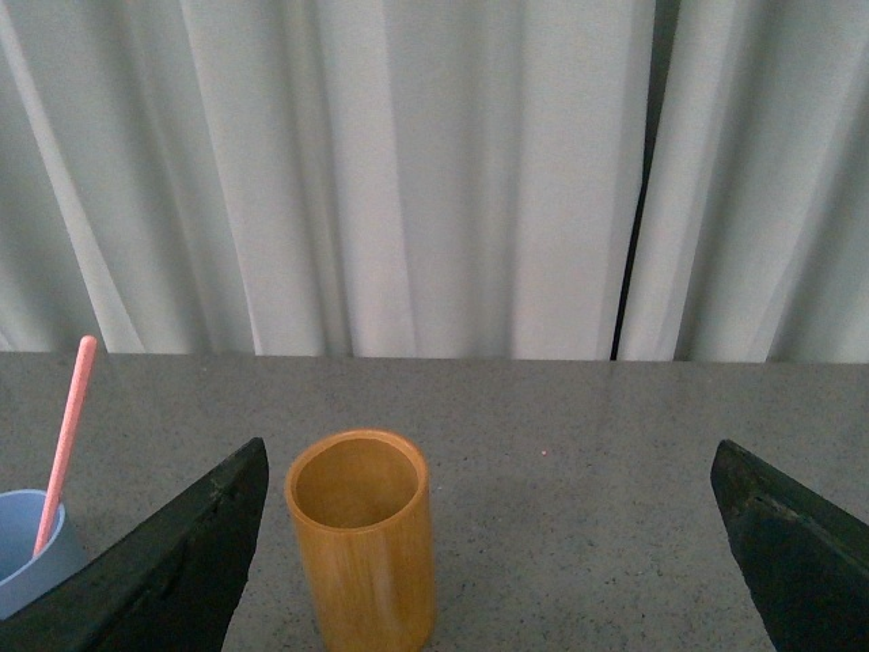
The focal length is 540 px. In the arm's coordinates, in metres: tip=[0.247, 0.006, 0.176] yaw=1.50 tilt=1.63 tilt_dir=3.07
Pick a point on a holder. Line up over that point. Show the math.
Holder: at (364, 557)
Where the gripper would land: below the picture
Error right in the picture ≈ -0.050 m
Error up in the picture ≈ 0.120 m
Picture right, in the arm's axes = (cos(yaw), sin(yaw)) = (cos(1.50), sin(1.50)) = (0.071, 0.997)
Picture up, in the arm's axes = (-sin(yaw), cos(yaw)) = (-0.997, 0.071)
Move = error right · picture right + error up · picture up = -0.050 · (0.071, 0.997) + 0.120 · (-0.997, 0.071) = (-0.123, -0.041) m
Goal = tip + move = (0.247, 0.006) + (-0.123, -0.041) = (0.124, -0.035) m
Length of the move = √((-0.123)² + (-0.041)²) = 0.130 m
Lined up to begin with (within 0.02 m)? 0.130 ≥ 0.02, so no
